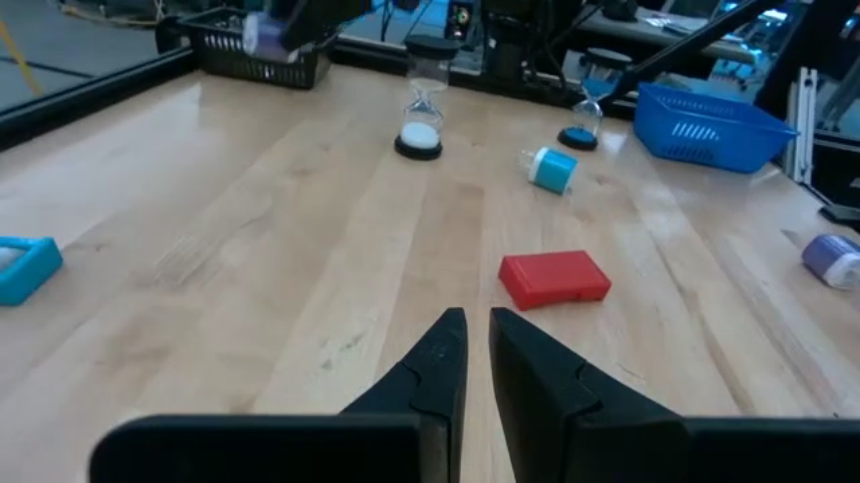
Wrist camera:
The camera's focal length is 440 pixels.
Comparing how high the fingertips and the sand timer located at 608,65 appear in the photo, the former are lower.
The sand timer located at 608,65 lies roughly 429 millimetres from the fingertips.
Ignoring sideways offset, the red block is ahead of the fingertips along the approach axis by 144 millimetres.
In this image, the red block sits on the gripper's right.
